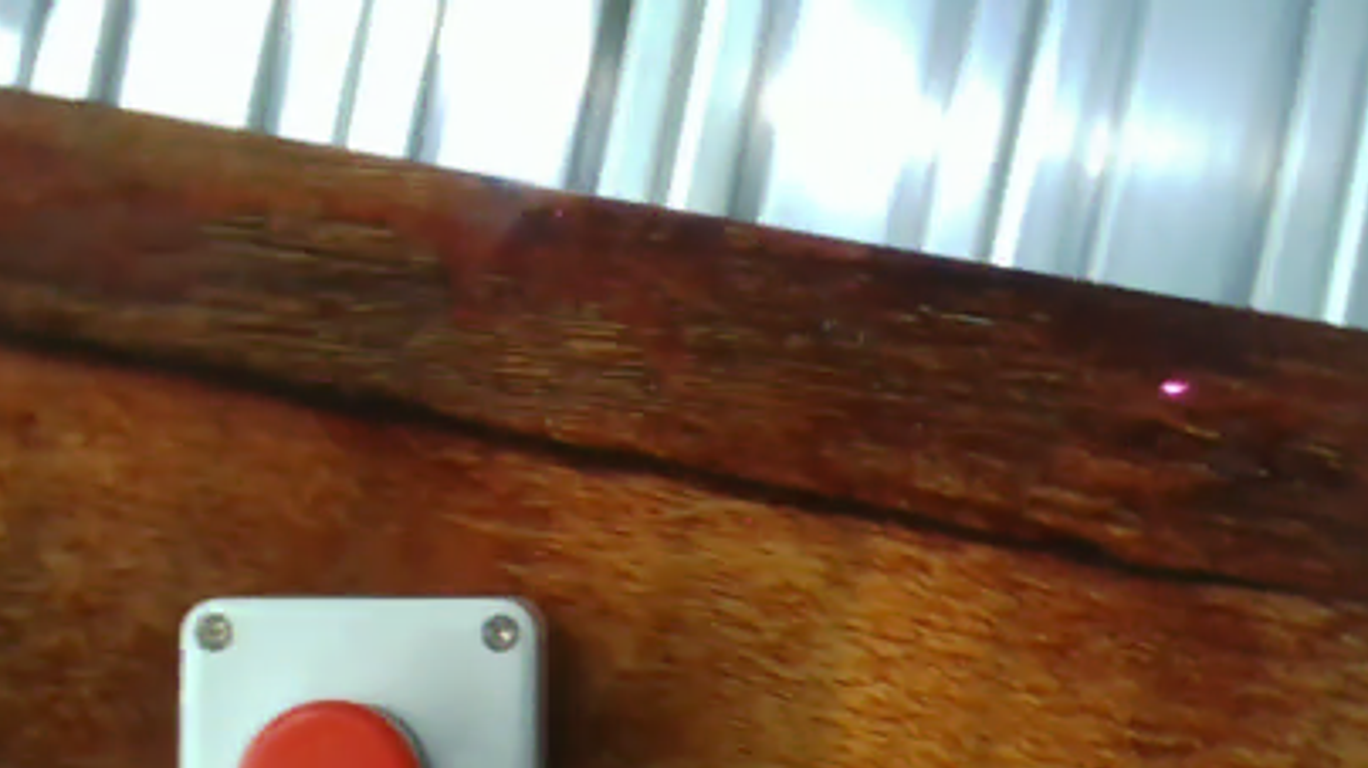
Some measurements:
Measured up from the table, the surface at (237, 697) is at 6.8 cm.
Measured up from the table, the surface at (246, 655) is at 6.7 cm.
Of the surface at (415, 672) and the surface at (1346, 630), the surface at (1346, 630) is lower.
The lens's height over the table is 37.2 cm.
